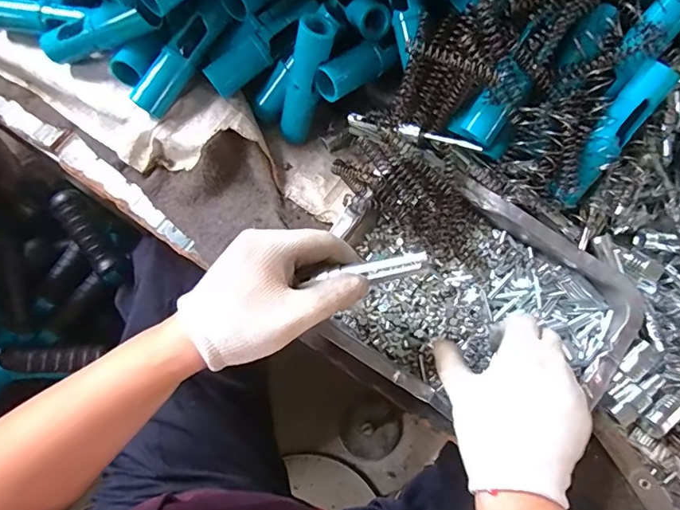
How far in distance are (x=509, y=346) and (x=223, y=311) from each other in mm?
202

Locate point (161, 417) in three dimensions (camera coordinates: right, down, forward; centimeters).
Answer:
(-19.2, 17.7, 50.2)

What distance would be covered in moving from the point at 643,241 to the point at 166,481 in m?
0.53

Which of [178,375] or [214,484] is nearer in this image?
[178,375]

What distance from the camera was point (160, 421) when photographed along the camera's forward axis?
1.654 feet

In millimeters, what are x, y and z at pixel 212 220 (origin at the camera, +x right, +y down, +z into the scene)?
(-119, -32, 445)

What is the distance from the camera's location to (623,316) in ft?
1.20

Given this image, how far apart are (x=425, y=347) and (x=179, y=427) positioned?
0.977ft

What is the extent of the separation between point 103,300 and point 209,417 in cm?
19.9

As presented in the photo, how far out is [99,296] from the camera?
57.6 centimetres

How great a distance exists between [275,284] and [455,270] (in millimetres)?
181

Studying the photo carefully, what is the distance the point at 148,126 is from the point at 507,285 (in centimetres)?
36.4

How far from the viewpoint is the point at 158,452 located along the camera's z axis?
50.2 centimetres

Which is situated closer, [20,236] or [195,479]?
[195,479]

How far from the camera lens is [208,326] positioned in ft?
0.95

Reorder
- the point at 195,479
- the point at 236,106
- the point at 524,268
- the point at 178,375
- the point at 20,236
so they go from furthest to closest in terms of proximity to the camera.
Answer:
1. the point at 20,236
2. the point at 195,479
3. the point at 236,106
4. the point at 524,268
5. the point at 178,375

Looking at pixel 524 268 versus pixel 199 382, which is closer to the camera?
pixel 524 268

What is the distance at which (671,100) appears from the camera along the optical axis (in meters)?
0.36

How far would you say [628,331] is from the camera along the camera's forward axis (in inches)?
14.01

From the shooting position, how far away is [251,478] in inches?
20.32

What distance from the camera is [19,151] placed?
97.7 centimetres

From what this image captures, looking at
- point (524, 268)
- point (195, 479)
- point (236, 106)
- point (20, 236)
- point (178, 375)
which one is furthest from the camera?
point (20, 236)

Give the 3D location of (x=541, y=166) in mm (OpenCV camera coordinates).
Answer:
(170, -74, 373)
